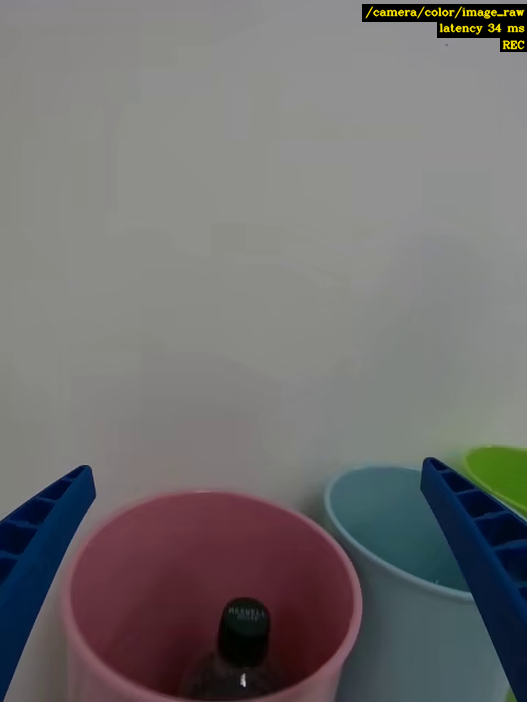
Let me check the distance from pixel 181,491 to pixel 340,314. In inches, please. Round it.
about 7 in
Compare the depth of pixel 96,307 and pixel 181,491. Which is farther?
pixel 181,491
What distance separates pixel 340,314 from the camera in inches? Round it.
about 14 in
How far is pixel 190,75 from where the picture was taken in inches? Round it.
about 11 in
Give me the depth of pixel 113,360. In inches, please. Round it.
about 11 in
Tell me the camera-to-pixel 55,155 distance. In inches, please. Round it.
about 10 in
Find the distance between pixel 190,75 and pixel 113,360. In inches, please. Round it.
about 7 in
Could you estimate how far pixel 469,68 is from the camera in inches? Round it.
about 14 in
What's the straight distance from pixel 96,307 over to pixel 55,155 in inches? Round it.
about 4 in
